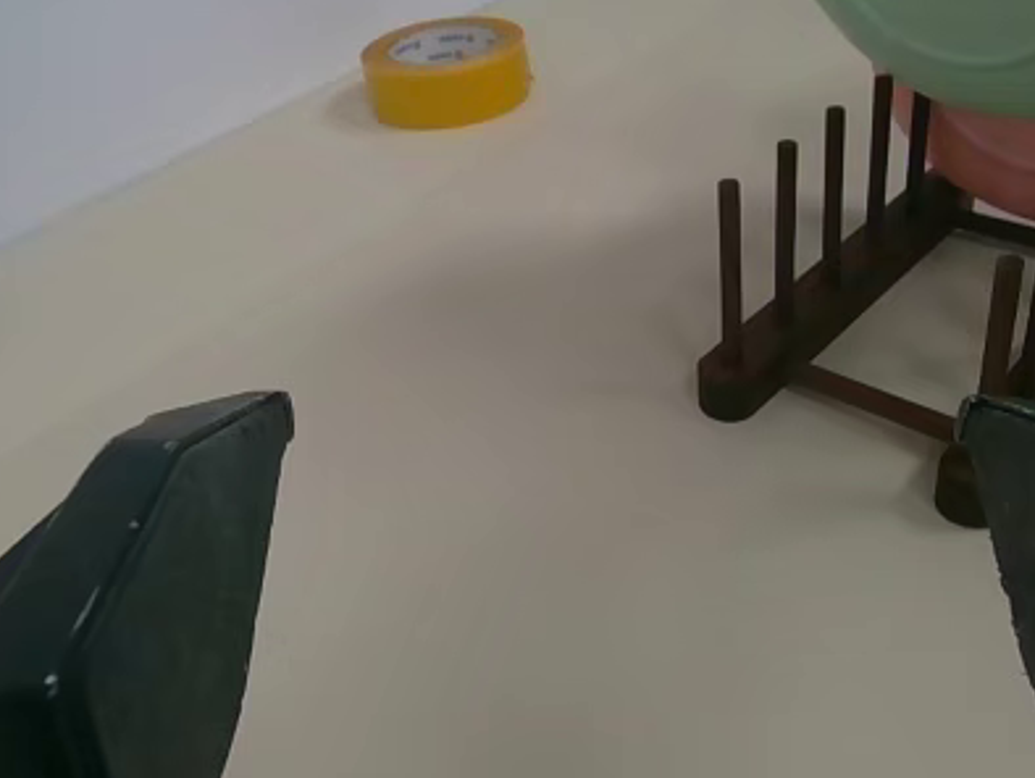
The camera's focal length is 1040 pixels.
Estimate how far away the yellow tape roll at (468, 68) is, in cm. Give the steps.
Actual size: about 10.1 cm
Opposite edges: (367, 89), (527, 57)
Size in the image = sqrt((527 - 367)^2 + (89 - 57)^2) = 163 px
Distance = focal length * actual size / size in the image = 1040 * 10.1 / 163 = 64.4 cm
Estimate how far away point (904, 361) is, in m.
0.392
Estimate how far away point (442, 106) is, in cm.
63.0
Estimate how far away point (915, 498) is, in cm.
33.4
